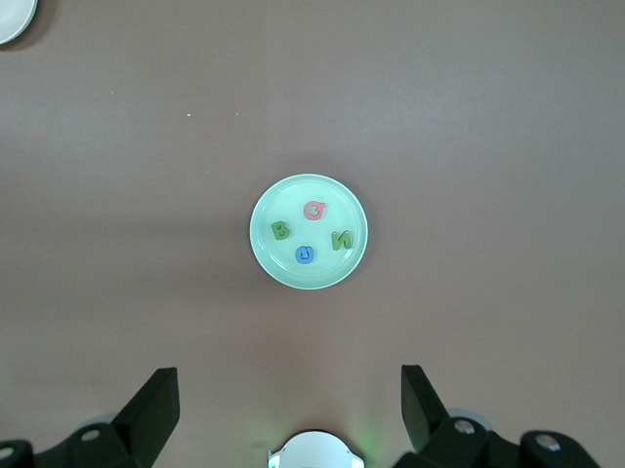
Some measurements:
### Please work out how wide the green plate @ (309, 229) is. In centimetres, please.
19.8 cm

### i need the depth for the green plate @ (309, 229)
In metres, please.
0.655 m

